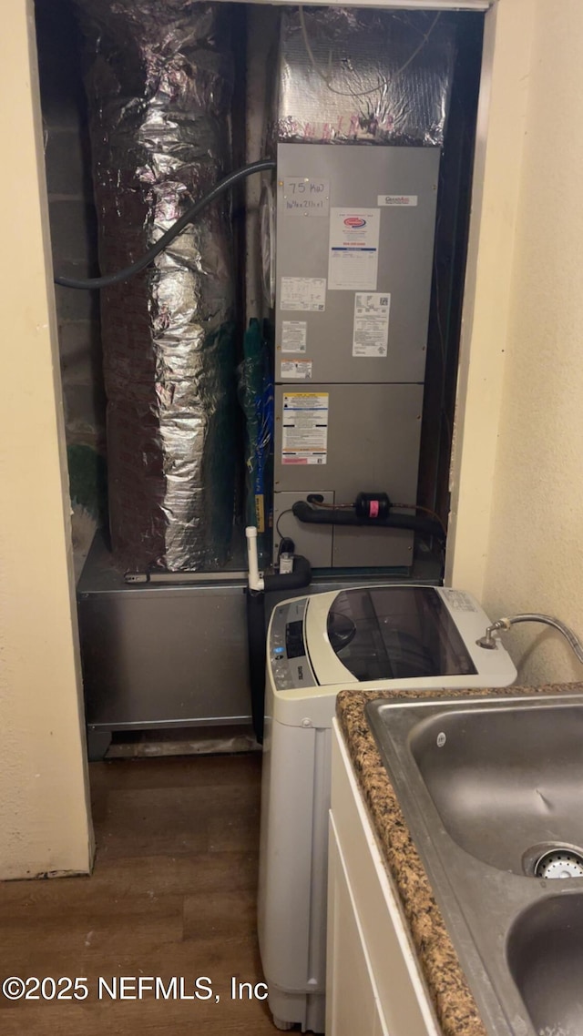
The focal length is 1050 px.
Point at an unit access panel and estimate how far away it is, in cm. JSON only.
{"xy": [353, 262], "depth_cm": 288.0}
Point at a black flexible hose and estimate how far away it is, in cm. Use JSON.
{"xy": [169, 233], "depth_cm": 278.6}
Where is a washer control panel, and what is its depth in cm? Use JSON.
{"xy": [290, 647], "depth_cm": 242.0}
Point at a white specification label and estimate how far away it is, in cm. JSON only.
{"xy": [353, 248], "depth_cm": 286.8}
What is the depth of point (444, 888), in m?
1.652
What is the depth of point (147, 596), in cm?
302.2
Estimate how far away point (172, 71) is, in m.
2.792
